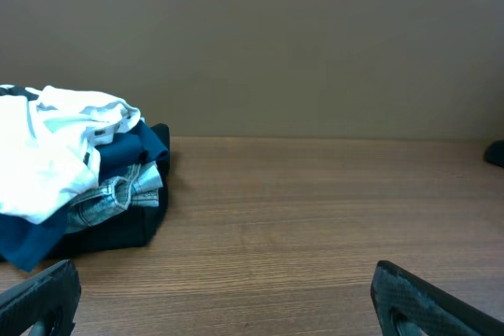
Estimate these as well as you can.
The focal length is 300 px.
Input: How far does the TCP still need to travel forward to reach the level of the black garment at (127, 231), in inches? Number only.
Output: 7.7
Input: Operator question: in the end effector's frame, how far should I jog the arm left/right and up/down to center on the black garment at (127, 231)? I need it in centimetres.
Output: 11.0 to the left and 13.6 down
